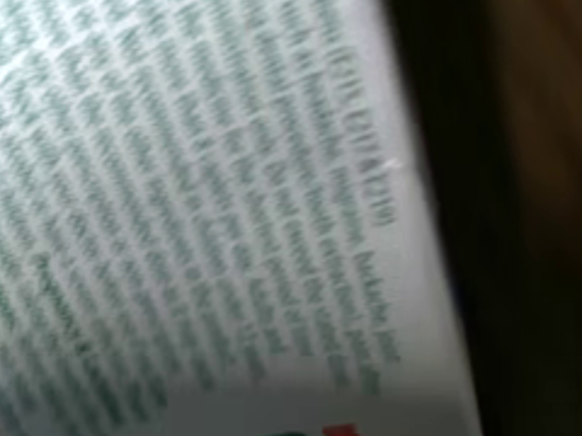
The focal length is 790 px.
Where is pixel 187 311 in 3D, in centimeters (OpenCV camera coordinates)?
(-0.8, 0.7, 6.2)

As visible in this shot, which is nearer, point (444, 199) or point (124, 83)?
point (124, 83)

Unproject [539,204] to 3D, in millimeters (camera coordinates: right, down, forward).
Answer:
(24, -1, 79)

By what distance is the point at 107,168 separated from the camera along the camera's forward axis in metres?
0.059

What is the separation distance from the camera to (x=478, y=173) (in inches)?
3.04

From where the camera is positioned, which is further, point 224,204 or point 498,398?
point 498,398

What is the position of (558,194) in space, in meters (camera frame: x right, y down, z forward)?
(0.026, -0.002, 0.079)

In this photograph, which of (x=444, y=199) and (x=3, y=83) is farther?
(x=444, y=199)

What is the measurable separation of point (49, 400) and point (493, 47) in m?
0.049

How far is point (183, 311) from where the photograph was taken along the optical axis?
0.202 ft

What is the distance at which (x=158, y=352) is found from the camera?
0.204 ft

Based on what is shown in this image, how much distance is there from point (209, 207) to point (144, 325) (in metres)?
0.011

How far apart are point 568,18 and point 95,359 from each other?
50 mm

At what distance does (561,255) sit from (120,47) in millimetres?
49

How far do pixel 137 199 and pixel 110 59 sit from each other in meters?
0.011

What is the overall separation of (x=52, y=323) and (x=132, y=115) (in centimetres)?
1.8

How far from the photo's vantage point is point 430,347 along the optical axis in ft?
0.208

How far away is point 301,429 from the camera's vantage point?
64 millimetres

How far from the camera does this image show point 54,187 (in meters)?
0.060

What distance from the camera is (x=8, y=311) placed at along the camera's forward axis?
62 millimetres

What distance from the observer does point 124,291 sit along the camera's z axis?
0.201ft
